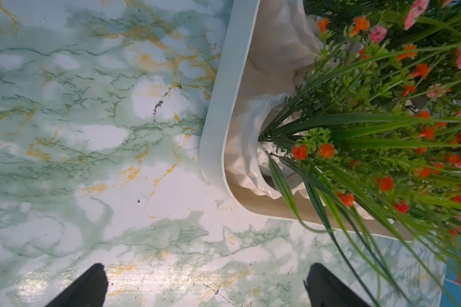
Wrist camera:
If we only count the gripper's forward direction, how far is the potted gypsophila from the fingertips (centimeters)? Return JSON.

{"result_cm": 6.0}

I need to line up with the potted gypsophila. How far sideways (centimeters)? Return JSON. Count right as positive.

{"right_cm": 11.7}

